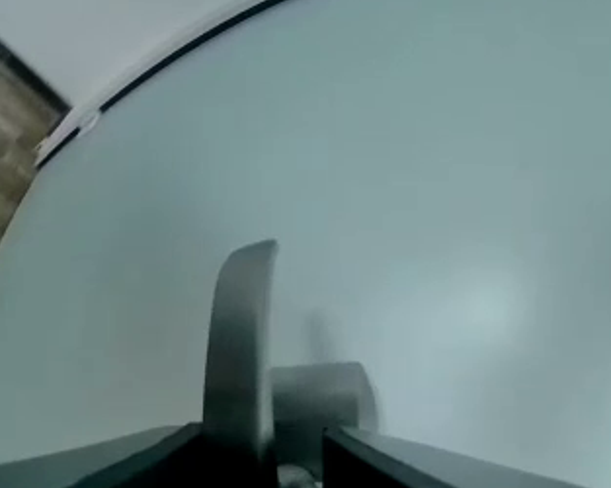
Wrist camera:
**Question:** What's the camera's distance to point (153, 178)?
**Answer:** Around 35.7 cm

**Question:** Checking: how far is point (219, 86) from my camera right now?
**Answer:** Around 41.7 cm

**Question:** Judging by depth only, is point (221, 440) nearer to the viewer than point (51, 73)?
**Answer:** Yes

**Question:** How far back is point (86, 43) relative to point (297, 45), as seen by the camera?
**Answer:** Around 26.0 cm

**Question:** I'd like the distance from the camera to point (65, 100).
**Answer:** Around 80.8 cm

